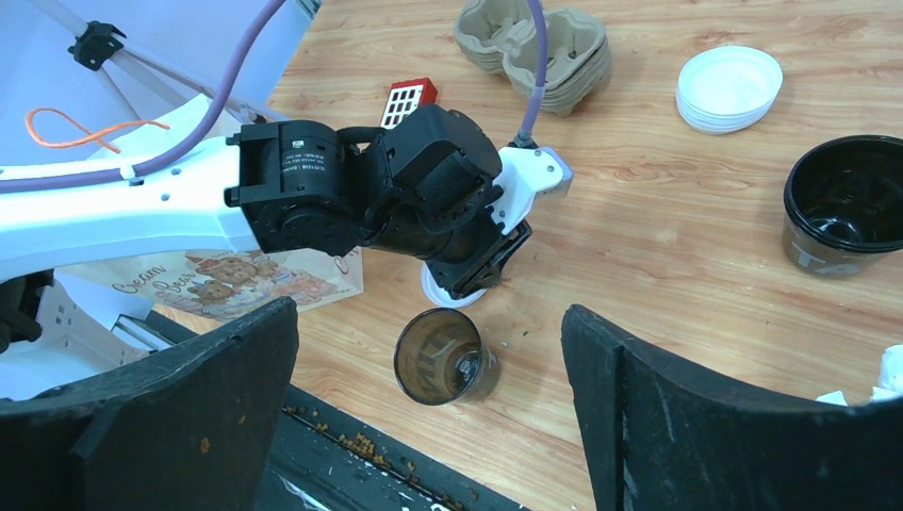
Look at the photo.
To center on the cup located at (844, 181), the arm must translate right.
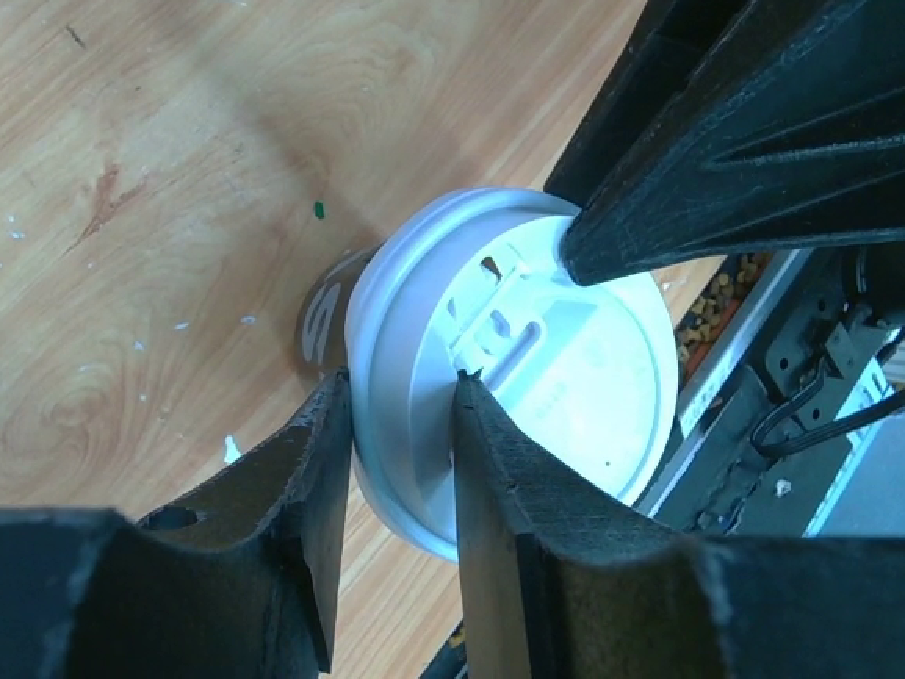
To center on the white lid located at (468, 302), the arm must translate right.
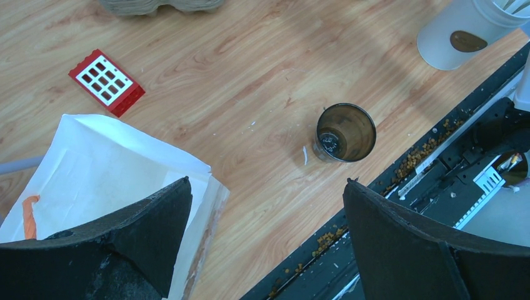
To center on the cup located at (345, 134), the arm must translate right.
